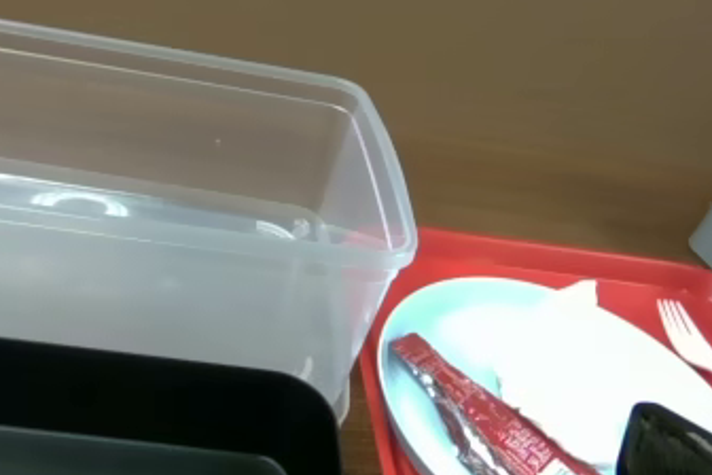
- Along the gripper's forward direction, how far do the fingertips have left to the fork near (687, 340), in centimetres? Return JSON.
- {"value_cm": 26.5}
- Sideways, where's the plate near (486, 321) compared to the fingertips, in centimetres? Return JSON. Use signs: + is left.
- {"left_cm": -11.1}
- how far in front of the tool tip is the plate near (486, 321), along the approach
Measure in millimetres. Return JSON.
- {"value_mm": 252}
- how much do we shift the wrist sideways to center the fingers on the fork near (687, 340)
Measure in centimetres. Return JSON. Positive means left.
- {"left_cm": -24.1}
